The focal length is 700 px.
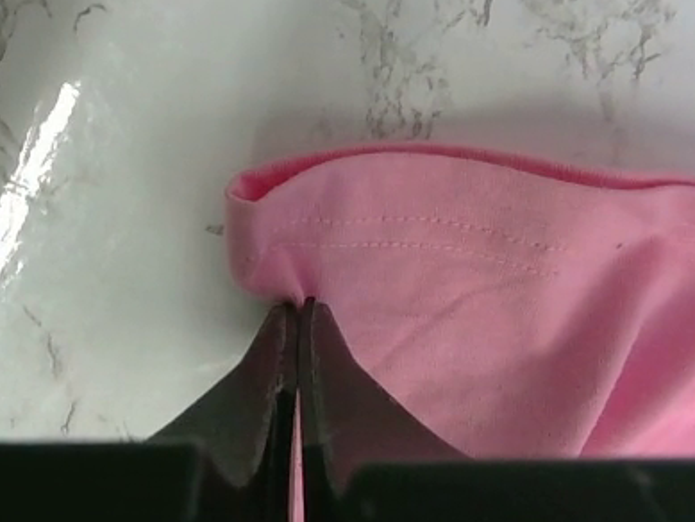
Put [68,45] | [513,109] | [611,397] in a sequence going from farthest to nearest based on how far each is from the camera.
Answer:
[611,397] > [513,109] > [68,45]

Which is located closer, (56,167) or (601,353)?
(56,167)

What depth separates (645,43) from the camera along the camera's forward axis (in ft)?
0.48

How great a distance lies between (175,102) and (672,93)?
4.11 inches

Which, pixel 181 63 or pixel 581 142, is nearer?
pixel 181 63

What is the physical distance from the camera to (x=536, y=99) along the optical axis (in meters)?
0.15

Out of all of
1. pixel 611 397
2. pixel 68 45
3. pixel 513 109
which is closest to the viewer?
pixel 68 45

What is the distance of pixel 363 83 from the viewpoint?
0.455ft

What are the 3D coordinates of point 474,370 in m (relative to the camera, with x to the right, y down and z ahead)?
(0.028, 0.025, 0.161)

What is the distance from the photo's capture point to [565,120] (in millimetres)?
149

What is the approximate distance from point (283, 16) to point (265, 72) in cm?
1.1

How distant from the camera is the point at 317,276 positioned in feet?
0.49

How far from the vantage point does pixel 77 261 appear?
0.460 feet

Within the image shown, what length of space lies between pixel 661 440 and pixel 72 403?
0.451 feet

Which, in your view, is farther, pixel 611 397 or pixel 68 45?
pixel 611 397

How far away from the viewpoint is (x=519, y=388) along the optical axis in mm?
164

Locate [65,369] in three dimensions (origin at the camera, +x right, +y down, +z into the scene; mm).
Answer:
(-61, 23, 147)

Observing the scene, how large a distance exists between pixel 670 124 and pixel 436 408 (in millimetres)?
81

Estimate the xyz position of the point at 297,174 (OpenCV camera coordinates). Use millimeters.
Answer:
(-10, -18, 142)

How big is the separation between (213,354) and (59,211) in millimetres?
44

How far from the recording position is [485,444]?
0.546ft

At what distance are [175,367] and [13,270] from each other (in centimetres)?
3.9

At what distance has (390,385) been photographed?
0.16m
